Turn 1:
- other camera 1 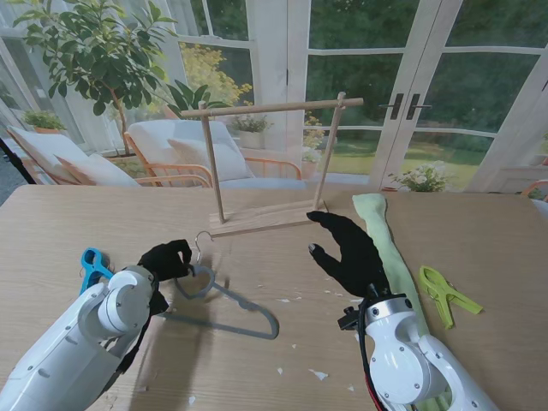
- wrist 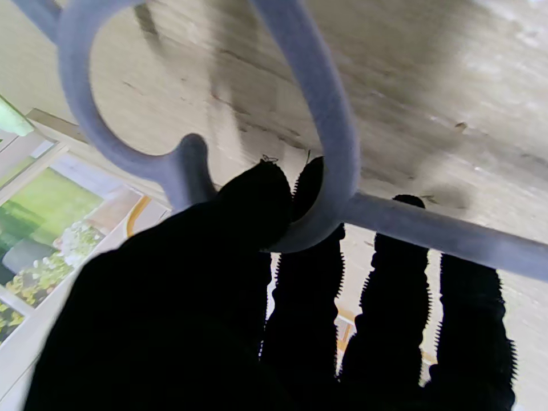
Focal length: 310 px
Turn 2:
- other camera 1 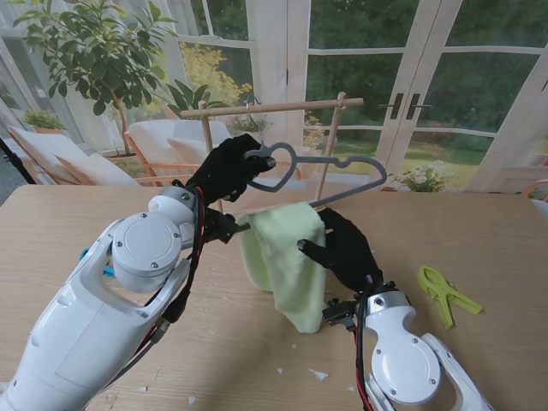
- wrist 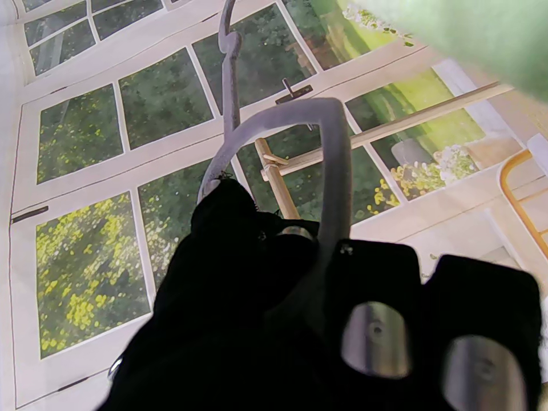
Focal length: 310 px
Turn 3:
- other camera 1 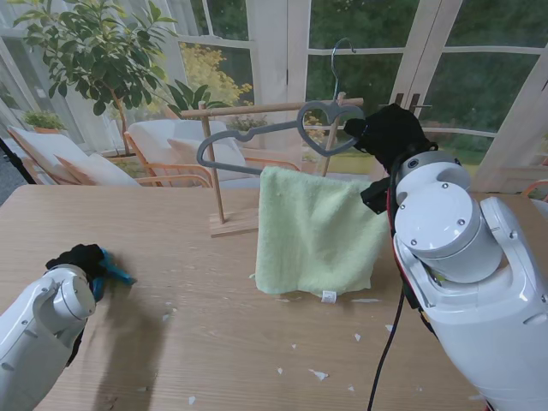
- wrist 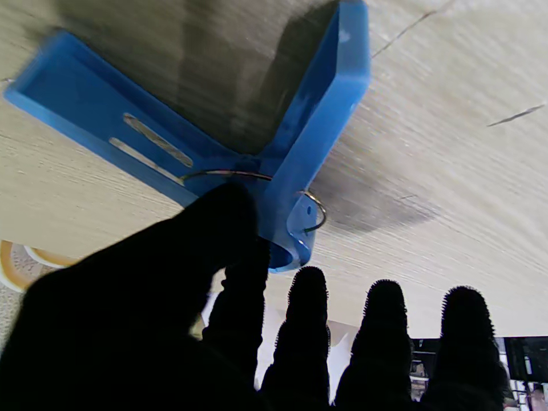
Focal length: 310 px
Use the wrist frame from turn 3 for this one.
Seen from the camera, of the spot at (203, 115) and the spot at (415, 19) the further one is the spot at (203, 115).
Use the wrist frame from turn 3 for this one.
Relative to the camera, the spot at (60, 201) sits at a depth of two hundred six millimetres.
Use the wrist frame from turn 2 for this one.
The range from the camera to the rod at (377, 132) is three hundred eighty-one millimetres.
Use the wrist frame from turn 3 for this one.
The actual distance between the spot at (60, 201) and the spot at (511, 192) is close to two hundred fifty-five millimetres.
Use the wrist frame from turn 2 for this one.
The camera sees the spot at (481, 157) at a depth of five hundred ten millimetres.
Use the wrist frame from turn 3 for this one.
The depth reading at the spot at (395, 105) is one hundred two millimetres.
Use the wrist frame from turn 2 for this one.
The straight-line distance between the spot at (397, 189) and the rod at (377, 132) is one hundred forty-four millimetres.
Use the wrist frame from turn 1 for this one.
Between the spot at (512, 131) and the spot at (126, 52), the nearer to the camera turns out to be the spot at (512, 131).
